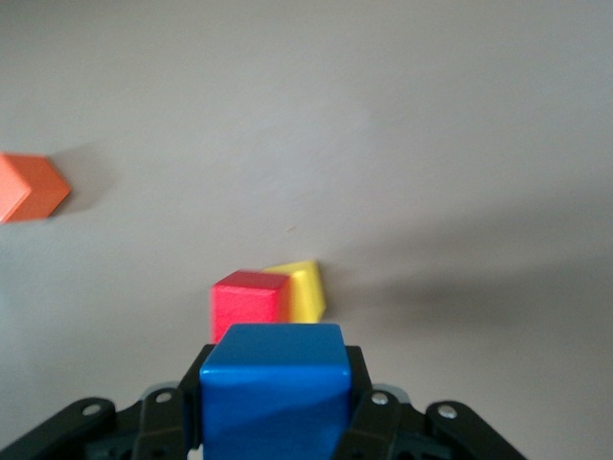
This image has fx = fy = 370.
* **depth of the blue block seen at (x=274, y=399):** 0.128 metres.
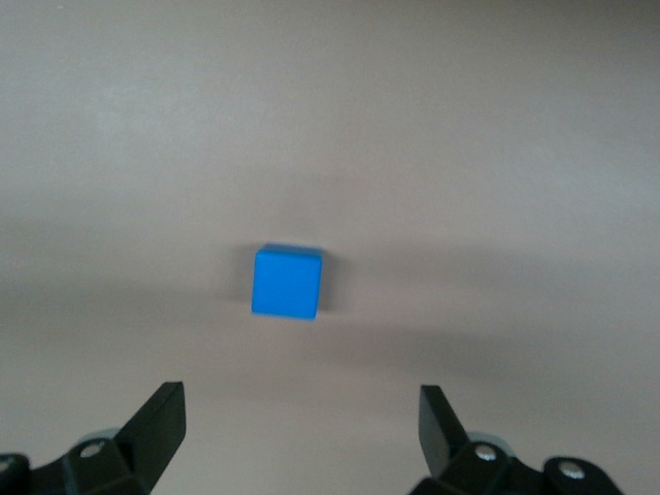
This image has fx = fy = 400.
* **depth of the blue block seen at (x=287, y=282):** 0.305 metres.
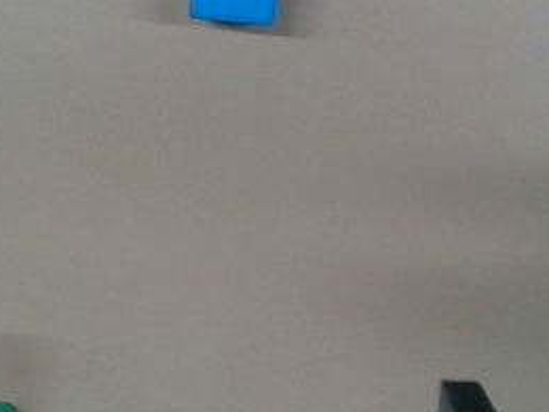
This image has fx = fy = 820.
* **depth of point (x=136, y=117):** 0.540 metres.
